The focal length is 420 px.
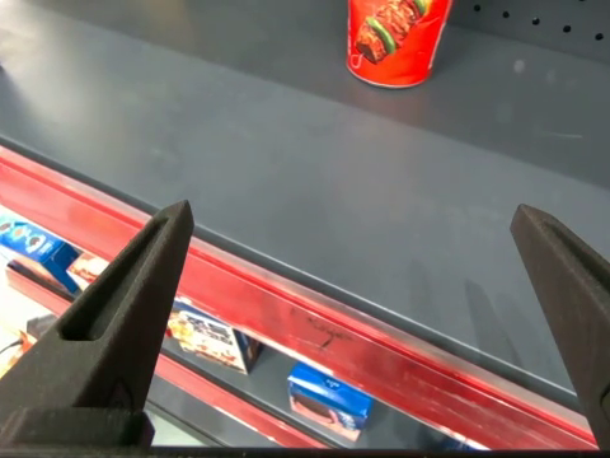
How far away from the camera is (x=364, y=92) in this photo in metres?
0.324

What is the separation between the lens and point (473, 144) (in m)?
0.300

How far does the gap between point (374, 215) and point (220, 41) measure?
0.675 ft

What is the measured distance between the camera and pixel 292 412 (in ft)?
1.679

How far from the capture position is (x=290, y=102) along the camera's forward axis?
308mm

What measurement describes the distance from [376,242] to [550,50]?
10.66 inches

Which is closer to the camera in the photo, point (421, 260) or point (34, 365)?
point (34, 365)

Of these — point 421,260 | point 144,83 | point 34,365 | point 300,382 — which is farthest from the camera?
point 300,382

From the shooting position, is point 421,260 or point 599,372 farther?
point 421,260

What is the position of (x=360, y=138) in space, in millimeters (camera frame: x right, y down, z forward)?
(39, -65, 294)

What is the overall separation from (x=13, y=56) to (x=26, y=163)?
116 mm

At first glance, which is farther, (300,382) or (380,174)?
(300,382)

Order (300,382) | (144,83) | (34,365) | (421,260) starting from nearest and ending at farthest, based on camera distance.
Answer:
(34,365) → (421,260) → (144,83) → (300,382)

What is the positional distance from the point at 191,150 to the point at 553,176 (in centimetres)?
25.1

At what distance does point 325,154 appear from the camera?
0.281m

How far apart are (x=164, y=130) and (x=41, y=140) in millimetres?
76

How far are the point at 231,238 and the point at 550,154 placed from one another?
0.238 meters

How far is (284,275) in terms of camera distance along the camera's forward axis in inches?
9.16

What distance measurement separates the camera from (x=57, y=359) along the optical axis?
0.241 feet

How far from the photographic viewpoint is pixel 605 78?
343mm

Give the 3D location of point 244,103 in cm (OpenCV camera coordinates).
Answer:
(-4.4, -9.1, 30.3)

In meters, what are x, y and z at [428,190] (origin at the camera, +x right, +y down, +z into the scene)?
(0.083, -0.026, 0.274)

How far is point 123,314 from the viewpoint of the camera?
3.27 inches
